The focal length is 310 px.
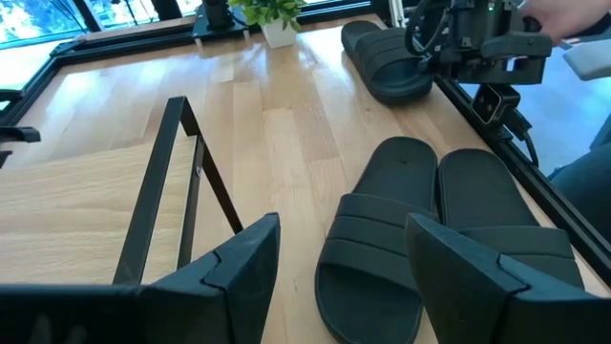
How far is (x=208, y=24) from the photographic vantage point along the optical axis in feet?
2.213

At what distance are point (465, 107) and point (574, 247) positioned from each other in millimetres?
215

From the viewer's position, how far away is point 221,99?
0.503m

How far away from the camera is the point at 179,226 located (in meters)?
0.159

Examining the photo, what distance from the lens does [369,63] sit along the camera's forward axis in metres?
0.460

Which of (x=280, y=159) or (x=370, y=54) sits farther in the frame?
(x=370, y=54)

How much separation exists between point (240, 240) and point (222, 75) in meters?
0.529

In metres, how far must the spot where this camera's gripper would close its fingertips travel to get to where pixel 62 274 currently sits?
0.138

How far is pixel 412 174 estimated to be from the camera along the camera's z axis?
32.5cm

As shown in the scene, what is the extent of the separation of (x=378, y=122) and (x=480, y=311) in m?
0.384

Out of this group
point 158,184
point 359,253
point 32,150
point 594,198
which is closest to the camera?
point 158,184

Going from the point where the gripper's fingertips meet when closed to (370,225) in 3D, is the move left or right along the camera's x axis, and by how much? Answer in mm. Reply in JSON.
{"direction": "right", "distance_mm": 42}

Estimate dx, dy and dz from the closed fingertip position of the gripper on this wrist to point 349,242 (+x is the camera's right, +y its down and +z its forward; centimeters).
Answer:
(2.4, 3.7, 14.6)

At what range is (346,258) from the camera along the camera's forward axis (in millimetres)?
249

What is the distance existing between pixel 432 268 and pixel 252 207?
282 millimetres

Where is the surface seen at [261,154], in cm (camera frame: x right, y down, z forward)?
(-6.2, -2.7, 40.7)

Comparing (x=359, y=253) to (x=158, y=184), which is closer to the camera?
(x=158, y=184)

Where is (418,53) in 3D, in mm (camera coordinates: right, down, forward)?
(153, -168, 426)

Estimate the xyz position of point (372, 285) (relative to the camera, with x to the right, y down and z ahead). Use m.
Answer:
(0.053, 0.091, 0.253)

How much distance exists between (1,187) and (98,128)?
324 millimetres

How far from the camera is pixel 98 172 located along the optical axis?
195 millimetres

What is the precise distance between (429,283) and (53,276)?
16.9cm

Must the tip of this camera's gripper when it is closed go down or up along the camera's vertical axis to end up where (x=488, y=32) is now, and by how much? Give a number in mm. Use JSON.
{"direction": "up", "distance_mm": 164}

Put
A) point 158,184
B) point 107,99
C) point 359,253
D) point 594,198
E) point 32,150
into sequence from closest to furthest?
point 158,184 < point 359,253 < point 594,198 < point 32,150 < point 107,99

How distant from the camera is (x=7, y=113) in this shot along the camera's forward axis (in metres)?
0.519

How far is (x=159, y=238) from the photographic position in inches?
5.96
